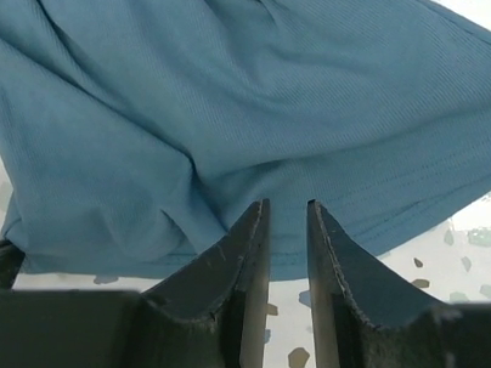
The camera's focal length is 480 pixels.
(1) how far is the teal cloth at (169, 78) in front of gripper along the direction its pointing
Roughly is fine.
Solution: The teal cloth at (169, 78) is 0.10 meters ahead.
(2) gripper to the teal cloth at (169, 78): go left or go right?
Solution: I'm going with left.
